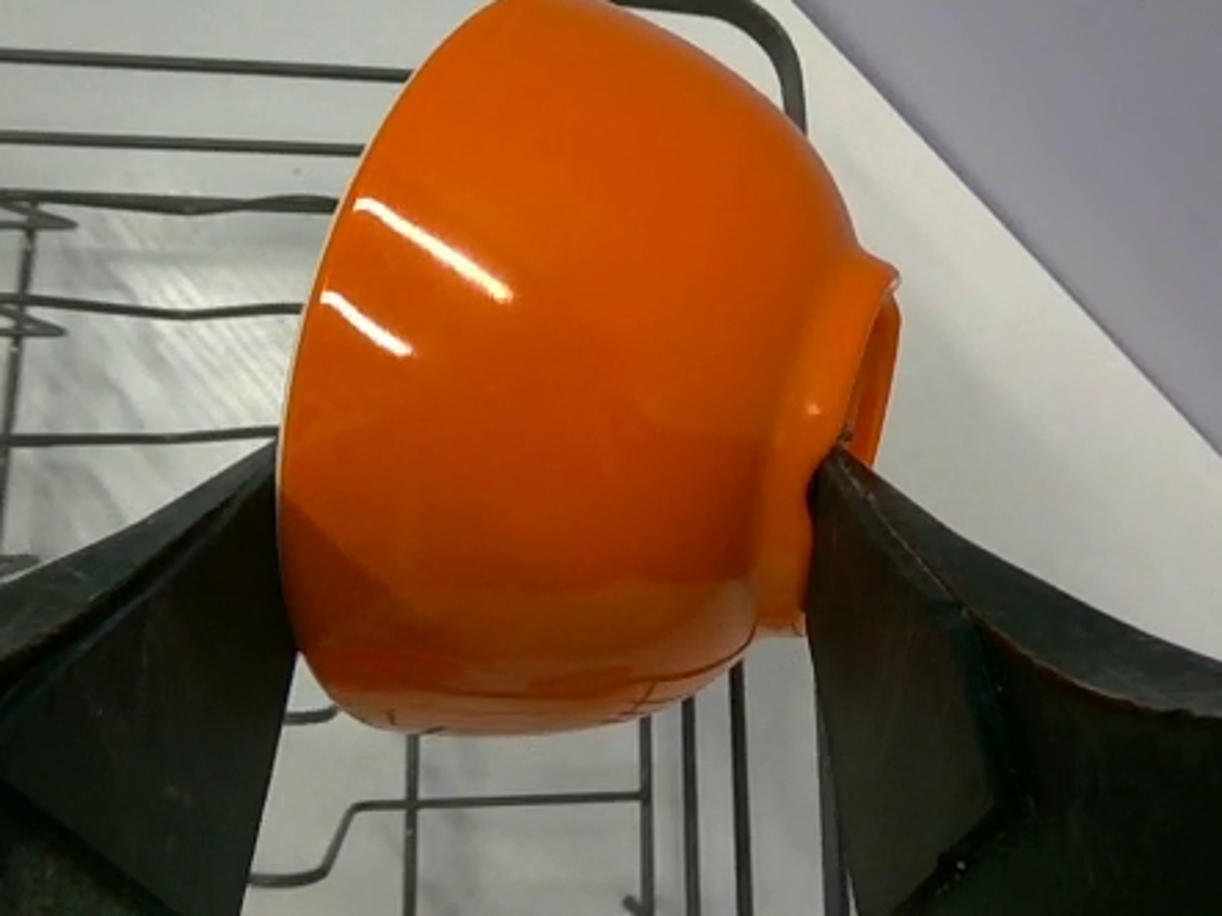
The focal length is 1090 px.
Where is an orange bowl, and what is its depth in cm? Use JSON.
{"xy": [599, 324], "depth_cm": 12.0}
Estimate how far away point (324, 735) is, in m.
0.293
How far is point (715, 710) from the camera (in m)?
0.307
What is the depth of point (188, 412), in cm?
31.2
